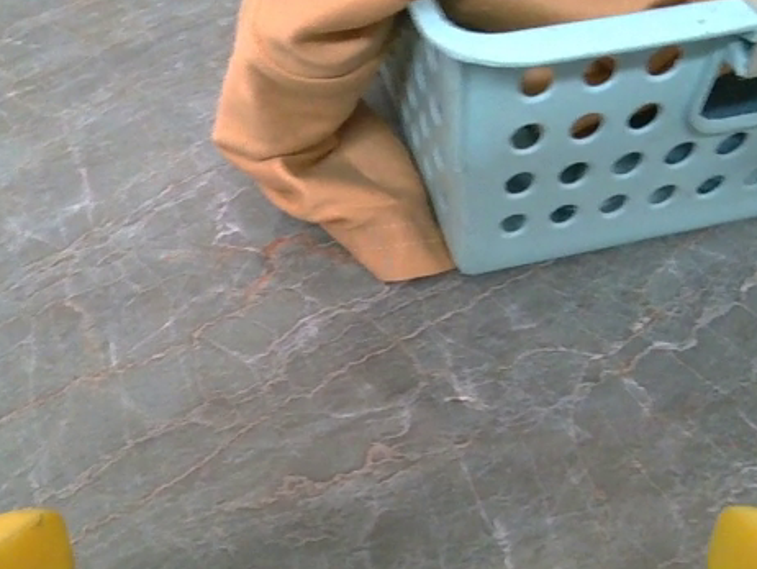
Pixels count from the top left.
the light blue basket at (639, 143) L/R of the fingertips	right
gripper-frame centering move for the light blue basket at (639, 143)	63 millimetres right / 37 millimetres up
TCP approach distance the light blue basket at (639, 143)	92 millimetres
